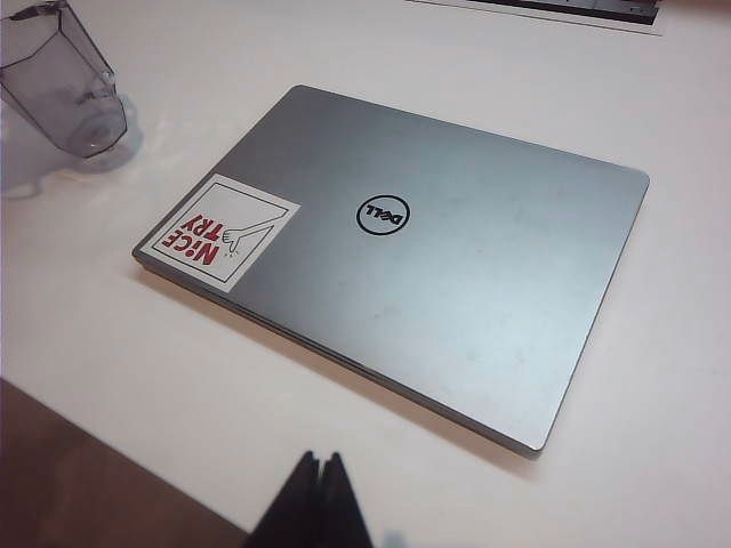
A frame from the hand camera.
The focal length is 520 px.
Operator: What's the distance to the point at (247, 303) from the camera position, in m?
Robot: It's about 0.361 m away.
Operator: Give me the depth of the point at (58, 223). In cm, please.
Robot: About 46.2 cm from the camera.
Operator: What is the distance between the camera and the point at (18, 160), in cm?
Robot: 52.7 cm from the camera.
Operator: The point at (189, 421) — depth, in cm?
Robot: About 33.5 cm.
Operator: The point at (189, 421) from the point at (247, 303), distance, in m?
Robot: Best guess: 0.085 m.
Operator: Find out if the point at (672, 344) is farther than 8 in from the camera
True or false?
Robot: True
